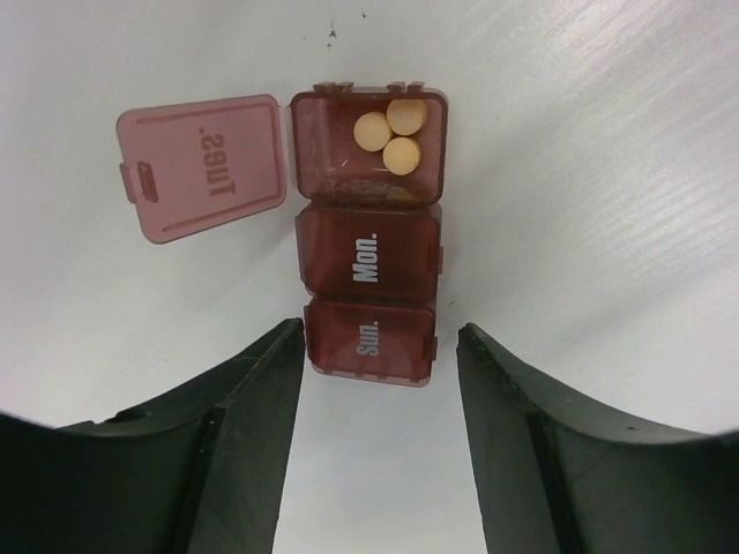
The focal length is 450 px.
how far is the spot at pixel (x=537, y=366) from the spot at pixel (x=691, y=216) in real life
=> Approximately 6.6 cm
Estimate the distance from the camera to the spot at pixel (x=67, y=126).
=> Approximately 14.9 cm
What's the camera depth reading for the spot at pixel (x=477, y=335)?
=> Approximately 12.9 cm
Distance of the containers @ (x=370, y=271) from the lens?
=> Approximately 12.8 cm
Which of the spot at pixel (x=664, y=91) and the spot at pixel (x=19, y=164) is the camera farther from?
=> The spot at pixel (x=19, y=164)
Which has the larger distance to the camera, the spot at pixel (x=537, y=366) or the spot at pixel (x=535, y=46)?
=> The spot at pixel (x=537, y=366)
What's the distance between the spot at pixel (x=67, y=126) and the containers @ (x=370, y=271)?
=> Approximately 11.4 cm
